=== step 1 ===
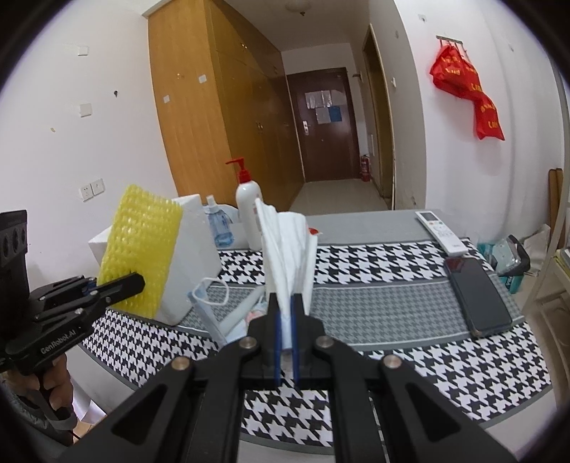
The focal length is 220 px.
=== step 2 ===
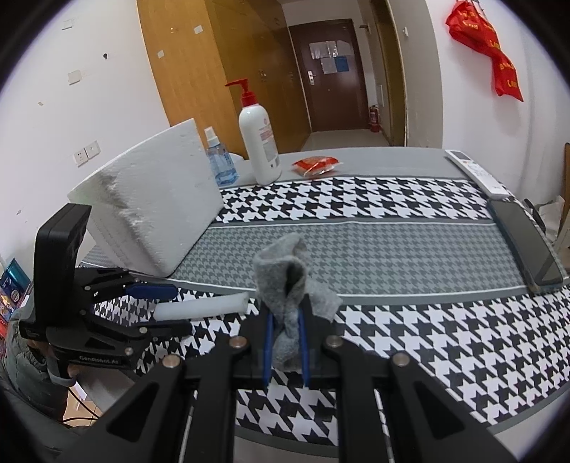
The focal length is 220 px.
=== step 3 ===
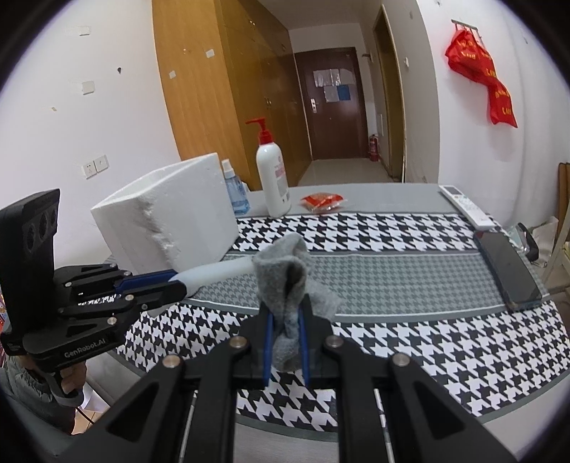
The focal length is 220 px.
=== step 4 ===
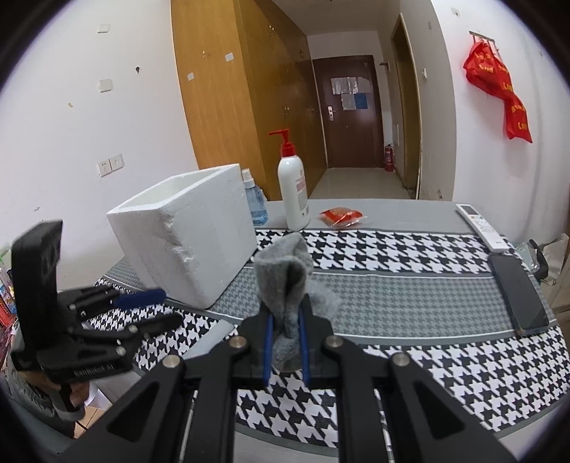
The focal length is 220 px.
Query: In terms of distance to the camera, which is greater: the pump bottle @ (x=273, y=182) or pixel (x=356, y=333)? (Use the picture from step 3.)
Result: The pump bottle @ (x=273, y=182).
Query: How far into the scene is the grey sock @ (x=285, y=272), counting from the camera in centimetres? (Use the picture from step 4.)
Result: Roughly 9.2 cm.
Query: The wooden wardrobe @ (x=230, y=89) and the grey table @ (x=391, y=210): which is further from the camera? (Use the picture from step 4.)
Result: The wooden wardrobe.
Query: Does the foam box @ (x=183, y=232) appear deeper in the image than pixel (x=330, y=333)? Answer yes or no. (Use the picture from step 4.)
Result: Yes.
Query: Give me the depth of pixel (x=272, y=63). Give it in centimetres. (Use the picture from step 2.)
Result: Roughly 187.3 cm.
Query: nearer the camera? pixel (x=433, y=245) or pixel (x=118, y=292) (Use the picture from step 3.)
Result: Pixel (x=118, y=292).
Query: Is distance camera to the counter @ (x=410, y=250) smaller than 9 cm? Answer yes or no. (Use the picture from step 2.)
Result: No.
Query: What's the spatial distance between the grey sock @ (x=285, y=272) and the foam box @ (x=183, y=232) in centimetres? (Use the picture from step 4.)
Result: Roughly 19.0 cm.
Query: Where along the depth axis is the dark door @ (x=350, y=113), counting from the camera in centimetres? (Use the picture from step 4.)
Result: Roughly 321.7 cm.
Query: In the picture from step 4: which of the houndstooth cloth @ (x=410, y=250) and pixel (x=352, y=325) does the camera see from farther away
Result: The houndstooth cloth @ (x=410, y=250).
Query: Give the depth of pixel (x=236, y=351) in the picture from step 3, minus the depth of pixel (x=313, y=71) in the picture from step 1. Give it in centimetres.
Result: -294.9 cm.
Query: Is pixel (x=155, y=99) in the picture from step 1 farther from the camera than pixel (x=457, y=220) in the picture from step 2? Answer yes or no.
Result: Yes.
